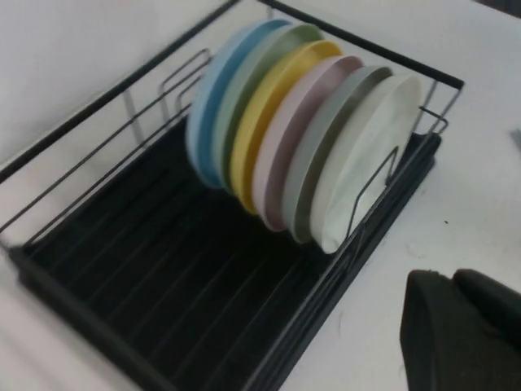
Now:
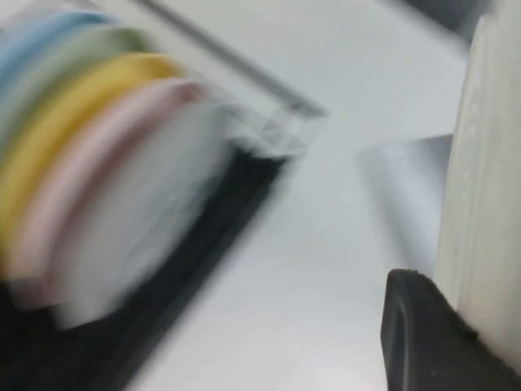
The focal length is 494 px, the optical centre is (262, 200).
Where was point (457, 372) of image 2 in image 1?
on the gripper
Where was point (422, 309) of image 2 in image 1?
on the gripper
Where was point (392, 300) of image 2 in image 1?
on the gripper
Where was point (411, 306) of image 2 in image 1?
on the gripper
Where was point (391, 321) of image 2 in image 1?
on the gripper
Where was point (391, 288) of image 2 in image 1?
on the gripper
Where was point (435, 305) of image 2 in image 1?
on the gripper
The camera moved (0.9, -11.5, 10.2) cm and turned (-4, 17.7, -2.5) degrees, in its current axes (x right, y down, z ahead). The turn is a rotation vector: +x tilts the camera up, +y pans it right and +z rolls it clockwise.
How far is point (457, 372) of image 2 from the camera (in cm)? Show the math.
In image 1: it moves with the camera, so can't triangulate
Estimated depth ≈ 6.9 cm
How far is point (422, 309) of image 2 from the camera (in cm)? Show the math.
In image 1: it moves with the camera, so can't triangulate
Estimated depth ≈ 9.1 cm
